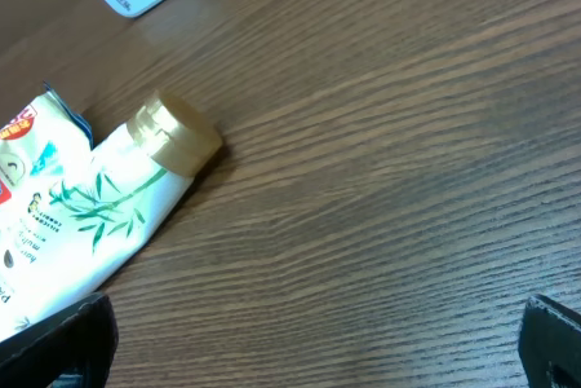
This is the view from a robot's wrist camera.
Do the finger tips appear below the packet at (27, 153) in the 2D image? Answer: yes
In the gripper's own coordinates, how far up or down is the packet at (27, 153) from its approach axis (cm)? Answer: down: 5.5 centimeters
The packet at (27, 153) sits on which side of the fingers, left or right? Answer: left
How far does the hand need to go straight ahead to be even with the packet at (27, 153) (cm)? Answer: about 22.2 centimeters
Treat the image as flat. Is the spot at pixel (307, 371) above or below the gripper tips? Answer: below
